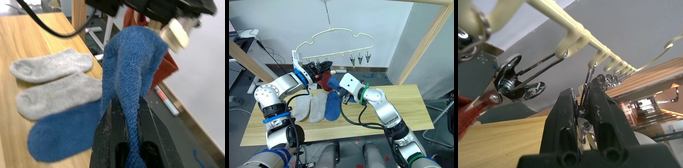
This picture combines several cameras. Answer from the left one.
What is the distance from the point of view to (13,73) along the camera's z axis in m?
0.297

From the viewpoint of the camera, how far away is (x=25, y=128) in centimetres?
25.6

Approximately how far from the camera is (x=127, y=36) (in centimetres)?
9.4

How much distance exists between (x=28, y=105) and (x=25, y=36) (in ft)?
0.806

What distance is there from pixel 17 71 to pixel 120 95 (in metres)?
0.316

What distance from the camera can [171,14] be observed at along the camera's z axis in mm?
125

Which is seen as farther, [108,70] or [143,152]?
[108,70]

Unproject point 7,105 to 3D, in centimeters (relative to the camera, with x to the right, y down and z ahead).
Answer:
(-20.8, 4.2, 27.6)

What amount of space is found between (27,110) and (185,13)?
292mm

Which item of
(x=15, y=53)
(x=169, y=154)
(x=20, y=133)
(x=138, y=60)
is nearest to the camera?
(x=169, y=154)

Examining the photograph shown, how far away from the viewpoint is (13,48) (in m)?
0.371

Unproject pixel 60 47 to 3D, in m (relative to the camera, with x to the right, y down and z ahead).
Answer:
(-0.150, -0.108, 0.409)

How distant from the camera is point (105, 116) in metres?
0.075

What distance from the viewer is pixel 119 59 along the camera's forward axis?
9.1 centimetres

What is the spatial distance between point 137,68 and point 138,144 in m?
0.042

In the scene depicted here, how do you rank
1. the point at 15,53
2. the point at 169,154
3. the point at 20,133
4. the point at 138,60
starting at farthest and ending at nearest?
the point at 15,53, the point at 20,133, the point at 138,60, the point at 169,154

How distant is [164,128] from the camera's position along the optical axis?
6.6cm

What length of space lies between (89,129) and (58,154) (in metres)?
0.066

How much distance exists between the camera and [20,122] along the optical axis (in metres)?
0.261

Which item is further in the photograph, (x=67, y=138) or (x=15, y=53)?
(x=15, y=53)

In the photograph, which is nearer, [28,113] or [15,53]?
[28,113]

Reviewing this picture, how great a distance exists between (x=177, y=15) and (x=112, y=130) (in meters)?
0.116

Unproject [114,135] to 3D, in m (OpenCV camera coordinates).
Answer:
(0.001, 0.022, 0.061)
